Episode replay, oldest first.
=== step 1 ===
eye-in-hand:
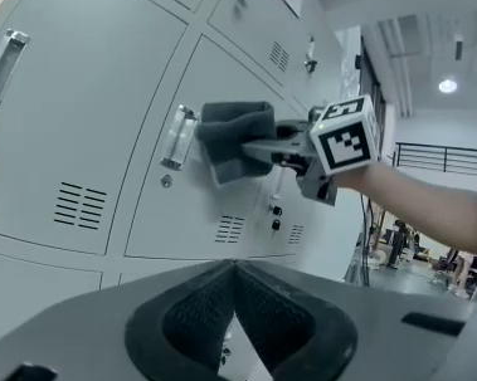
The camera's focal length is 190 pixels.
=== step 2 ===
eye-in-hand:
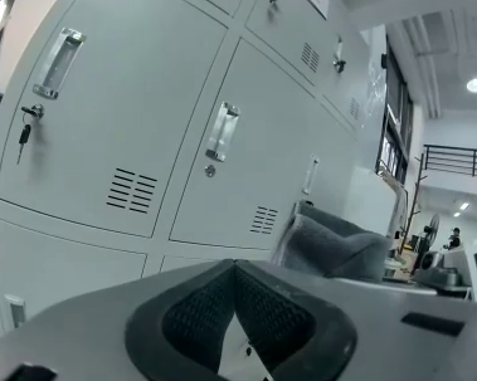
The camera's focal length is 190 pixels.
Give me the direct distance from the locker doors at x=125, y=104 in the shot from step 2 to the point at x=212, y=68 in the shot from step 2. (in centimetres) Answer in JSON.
{"answer_cm": 16.5}

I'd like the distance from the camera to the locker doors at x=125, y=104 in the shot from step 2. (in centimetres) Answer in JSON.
{"answer_cm": 24.0}

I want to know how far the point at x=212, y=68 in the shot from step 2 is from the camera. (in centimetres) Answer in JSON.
{"answer_cm": 29.9}

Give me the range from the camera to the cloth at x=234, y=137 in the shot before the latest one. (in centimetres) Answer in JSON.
{"answer_cm": 28.3}

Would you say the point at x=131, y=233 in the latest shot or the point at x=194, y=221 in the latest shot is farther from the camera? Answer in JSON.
{"answer": "point at x=194, y=221 in the latest shot"}

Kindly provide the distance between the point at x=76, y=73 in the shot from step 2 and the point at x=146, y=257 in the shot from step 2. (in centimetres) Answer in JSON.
{"answer_cm": 32.0}

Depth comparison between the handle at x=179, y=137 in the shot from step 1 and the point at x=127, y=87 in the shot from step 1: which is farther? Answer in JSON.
{"answer": "handle at x=179, y=137 in the shot from step 1"}

